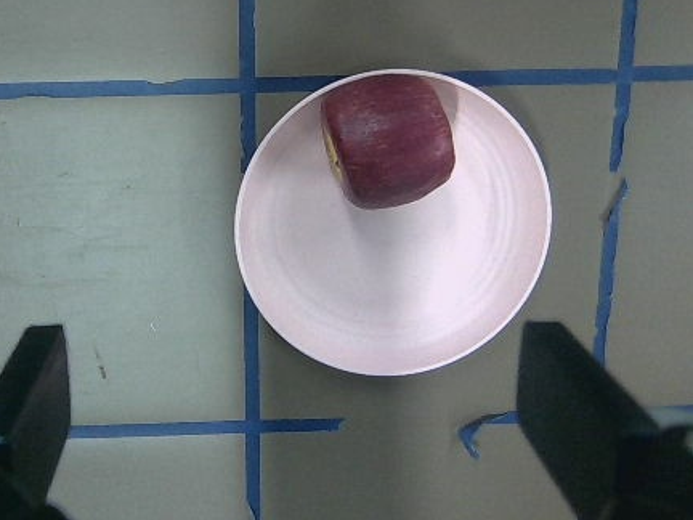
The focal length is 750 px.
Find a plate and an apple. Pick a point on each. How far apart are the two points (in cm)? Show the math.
Plate: at (393, 291), depth ≈ 49.9 cm
Apple: at (387, 129), depth ≈ 40.2 cm
Difference across the image ≈ 10.7 cm
Depth difference = 49.9 - 40.2 = 9.7 cm
Straight-line distance = √(difference across the image² + depth difference²) = √(10.7² + 9.7²) = 14.4 cm
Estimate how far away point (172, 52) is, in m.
0.469
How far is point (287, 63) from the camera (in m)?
0.472
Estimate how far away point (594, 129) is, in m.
0.484
